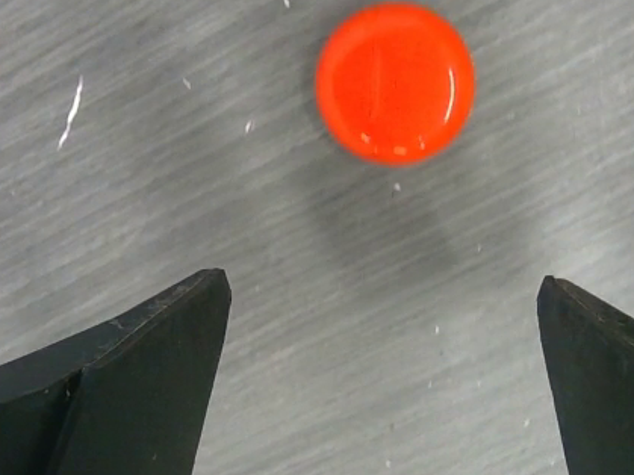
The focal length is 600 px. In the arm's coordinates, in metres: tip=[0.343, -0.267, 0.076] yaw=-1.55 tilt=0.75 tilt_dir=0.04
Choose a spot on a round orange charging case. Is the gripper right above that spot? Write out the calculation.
Round orange charging case: at (394, 79)
Spot straight below the gripper: (384, 247)
Error right in the image: about 0.003 m
Error up in the image: about 0.054 m
Image right, in the arm's axes = (cos(yaw), sin(yaw)) = (cos(-1.55), sin(-1.55)) = (0.021, -1.000)
Image up, in the arm's axes = (-sin(yaw), cos(yaw)) = (1.000, 0.021)
Move = error right * image right + error up * image up = 0.003 * (0.021, -1.000) + 0.054 * (1.000, 0.021) = (0.054, -0.002) m
Goal = tip + move = (0.343, -0.267) + (0.054, -0.002) = (0.397, -0.269) m
Length of the move = sqrt(0.054^2 + (-0.002)^2) = 0.054 m
Lined up (within 0.02 m)? 0.054 >= 0.02, so no
